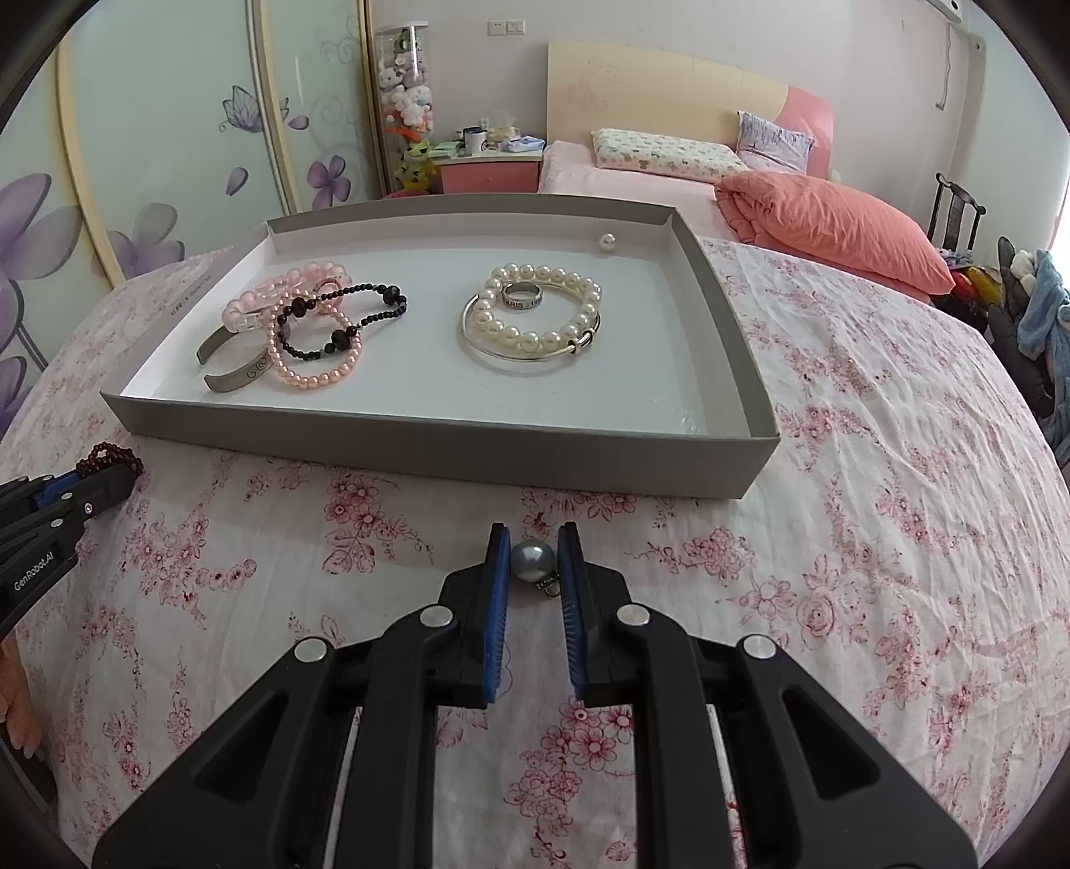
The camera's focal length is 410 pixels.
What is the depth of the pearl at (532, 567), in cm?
12.1
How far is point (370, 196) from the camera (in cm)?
177.1
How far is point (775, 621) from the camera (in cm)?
10.9
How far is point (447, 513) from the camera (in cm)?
13.8
